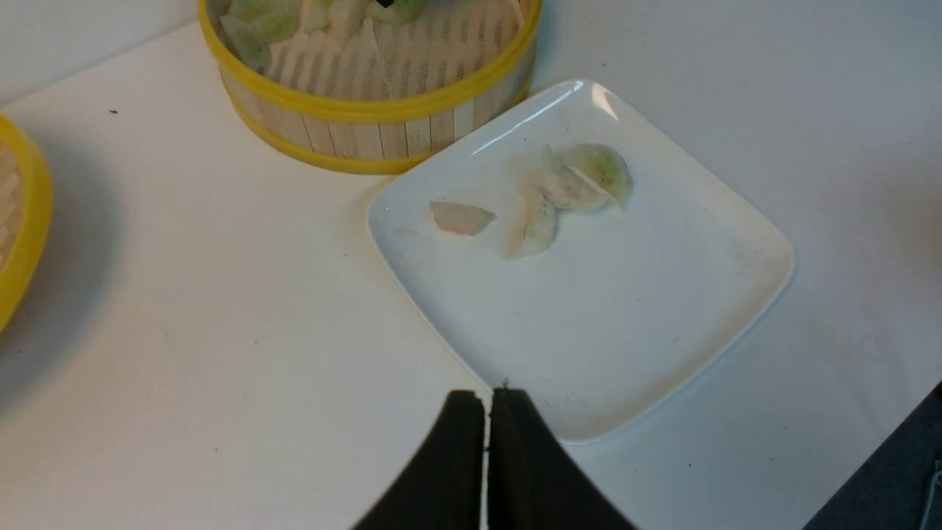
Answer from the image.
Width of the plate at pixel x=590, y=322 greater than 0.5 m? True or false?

False.

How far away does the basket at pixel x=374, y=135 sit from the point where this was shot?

The basket at pixel x=374, y=135 sits about 0.476 m away.

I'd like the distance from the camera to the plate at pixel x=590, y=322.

The plate at pixel x=590, y=322 sits about 0.453 m away.

